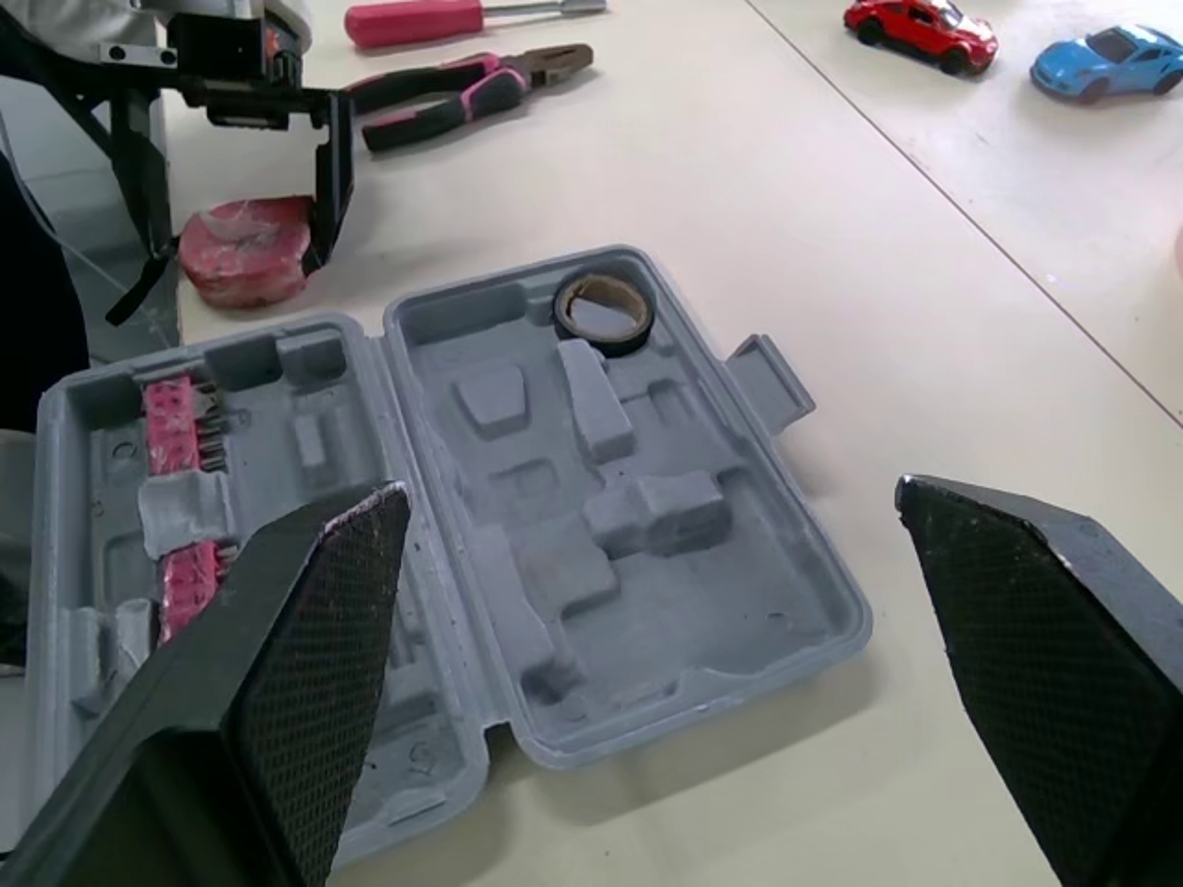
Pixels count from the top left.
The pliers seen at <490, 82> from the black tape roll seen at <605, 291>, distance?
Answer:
about 0.175 metres
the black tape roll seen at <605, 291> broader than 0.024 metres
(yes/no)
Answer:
yes
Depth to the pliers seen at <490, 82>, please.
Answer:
about 0.415 metres
